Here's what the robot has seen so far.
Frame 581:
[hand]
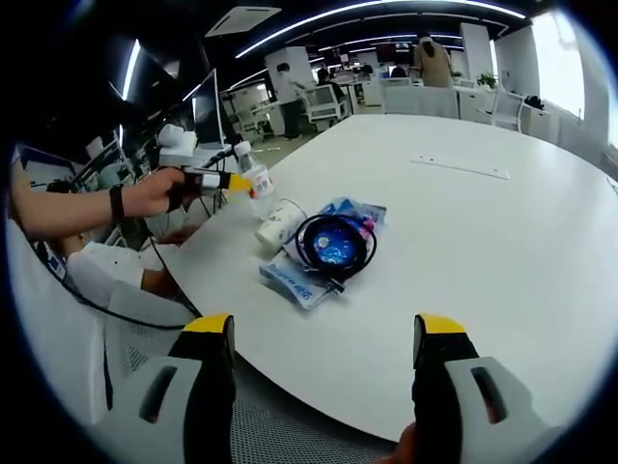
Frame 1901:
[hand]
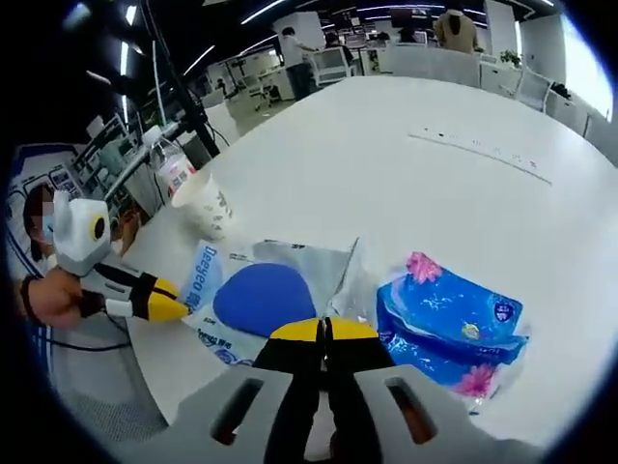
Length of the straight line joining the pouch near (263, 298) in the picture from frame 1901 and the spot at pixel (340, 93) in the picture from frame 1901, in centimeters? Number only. 70.0
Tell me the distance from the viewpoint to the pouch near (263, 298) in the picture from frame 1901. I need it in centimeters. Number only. 17.2
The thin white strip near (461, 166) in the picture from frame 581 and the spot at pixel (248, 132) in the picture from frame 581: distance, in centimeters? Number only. 478.6
